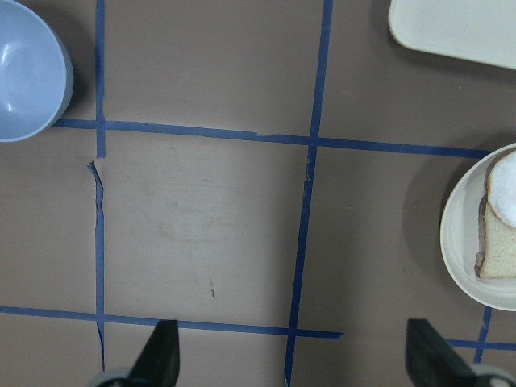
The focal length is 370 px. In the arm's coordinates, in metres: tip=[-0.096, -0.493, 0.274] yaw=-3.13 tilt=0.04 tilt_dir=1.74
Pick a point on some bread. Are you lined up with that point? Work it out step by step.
Bread: pixel (497, 210)
Spot straight below the gripper: (271, 208)
Offset right in the picture ~ 0.251 m
Offset up in the picture ~ -0.003 m
Picture right, in the arm's axes = (cos(yaw), sin(yaw)) = (cos(-3.13), sin(-3.13)) = (-1.000, -0.012)
Picture up, in the arm's axes = (-sin(yaw), cos(yaw)) = (0.012, -1.000)
Move = offset right * picture right + offset up * picture up = 0.251 * (-1.000, -0.012) + (-0.003) * (0.012, -1.000) = (-0.251, 0.000) m
New position = tip + move = (-0.096, -0.493) + (-0.251, 0.000) = (-0.347, -0.493) m
Length of the move = sqrt((-0.251)**2 + 0.000**2) = 0.251 m
Lined up (within 0.02 m)? 0.251 >= 0.02, so no
